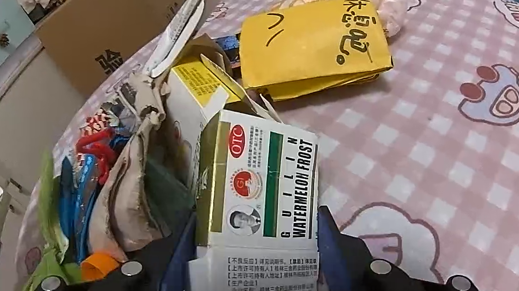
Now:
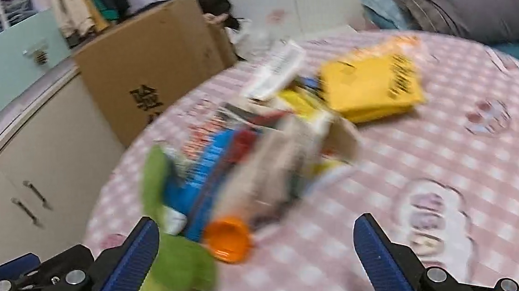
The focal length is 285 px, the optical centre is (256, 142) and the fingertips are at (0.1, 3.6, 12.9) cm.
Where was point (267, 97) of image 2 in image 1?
[157, 73]
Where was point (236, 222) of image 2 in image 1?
[100, 261]
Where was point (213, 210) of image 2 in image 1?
[86, 242]
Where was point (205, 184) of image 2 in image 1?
[80, 204]
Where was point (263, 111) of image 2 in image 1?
[147, 97]
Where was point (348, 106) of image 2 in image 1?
[269, 79]
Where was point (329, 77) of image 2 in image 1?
[246, 37]
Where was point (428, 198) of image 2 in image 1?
[383, 242]
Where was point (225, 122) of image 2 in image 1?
[108, 116]
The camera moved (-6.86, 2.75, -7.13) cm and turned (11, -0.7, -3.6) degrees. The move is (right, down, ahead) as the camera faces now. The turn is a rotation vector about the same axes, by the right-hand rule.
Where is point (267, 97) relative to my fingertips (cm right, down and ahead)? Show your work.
Match in image 1: (157, 73)
Lens distortion: small
Without the rotation = (157, 73) rotated by (-11, 0.7, 3.6) degrees = (166, 123)
Parallax in x = 166 - 267 = -101 px
Pixels from centre = 166 - 256 = -90 px
Depth = (focal length * move right - pixels from centre * move ahead) / parallax = (285 * (-6.86) - (-90) * (-7.13)) / (-101) = (-1955.1 - 641.7) / (-101) = -2596.8 / (-101) = 25.7 cm
Right of the camera = (x - centre x) * depth / focal length = (267 - 256) * 25.7 / 285 = 1.0 cm
Down from the camera = (y - centre y) * depth / focal length = (97 - 142) * 25.7 / 285 = -4.1 cm
Offset = (right, down, depth) - fingertips = (1.0, -4.1, 25.7) - (0.1, 3.6, 12.9) = (0.9, -7.7, 12.8) cm
Between the fingers? no
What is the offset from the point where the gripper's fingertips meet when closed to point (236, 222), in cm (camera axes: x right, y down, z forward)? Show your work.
Match in image 1: (100, 261)
Lens distortion: too large to triangulate
Estimated depth: about 18.0 cm
Right of the camera: about -1.3 cm
Down from the camera: about 5.2 cm
Offset = (right, down, depth) - fingertips = (-1.3, 5.2, 18.0) - (0.1, 3.6, 12.9) = (-1.4, 1.6, 5.1) cm
Between the fingers? no
